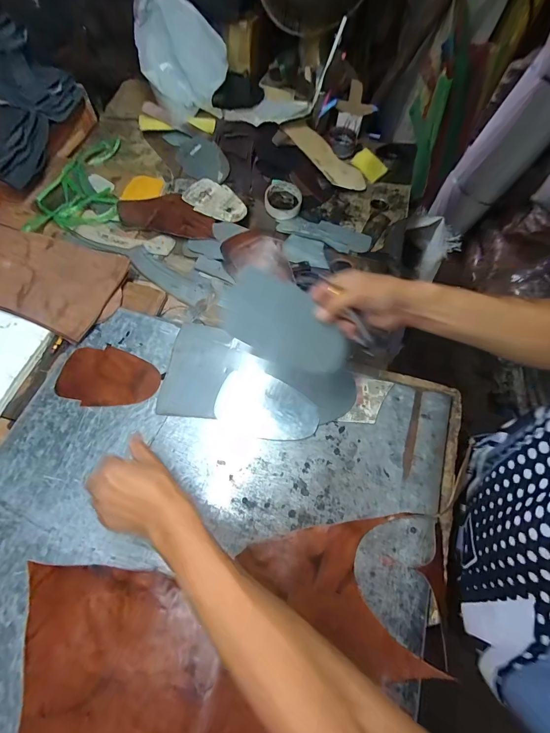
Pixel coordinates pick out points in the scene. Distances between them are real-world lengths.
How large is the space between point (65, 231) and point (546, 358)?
878 millimetres

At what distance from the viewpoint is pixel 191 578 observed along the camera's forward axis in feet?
0.92

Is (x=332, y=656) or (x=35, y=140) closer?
(x=332, y=656)

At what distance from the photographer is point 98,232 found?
0.70 m

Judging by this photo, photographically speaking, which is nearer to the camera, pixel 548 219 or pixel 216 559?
pixel 216 559

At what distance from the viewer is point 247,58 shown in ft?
2.76

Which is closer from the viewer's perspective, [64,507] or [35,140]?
[64,507]

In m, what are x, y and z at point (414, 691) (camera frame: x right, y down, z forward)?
(0.155, 0.362, 0.360)

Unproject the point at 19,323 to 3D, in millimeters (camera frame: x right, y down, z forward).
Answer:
(-437, -73, 553)

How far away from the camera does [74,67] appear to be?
94.3 cm

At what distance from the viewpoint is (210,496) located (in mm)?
452

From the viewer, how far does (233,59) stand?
841mm

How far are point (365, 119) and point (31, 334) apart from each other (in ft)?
3.10

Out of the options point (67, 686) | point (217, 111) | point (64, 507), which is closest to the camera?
point (67, 686)

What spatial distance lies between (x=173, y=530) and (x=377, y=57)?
1485 mm

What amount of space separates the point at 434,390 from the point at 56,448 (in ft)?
1.91

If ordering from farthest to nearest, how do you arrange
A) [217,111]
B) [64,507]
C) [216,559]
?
[217,111], [64,507], [216,559]

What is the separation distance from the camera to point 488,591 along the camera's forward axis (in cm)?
33.9

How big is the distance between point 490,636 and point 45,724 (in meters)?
0.48

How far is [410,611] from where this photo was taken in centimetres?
39.0

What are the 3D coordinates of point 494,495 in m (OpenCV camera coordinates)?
(0.239, 0.140, 0.352)

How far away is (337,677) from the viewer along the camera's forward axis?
0.750 ft

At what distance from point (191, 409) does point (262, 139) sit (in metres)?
0.67
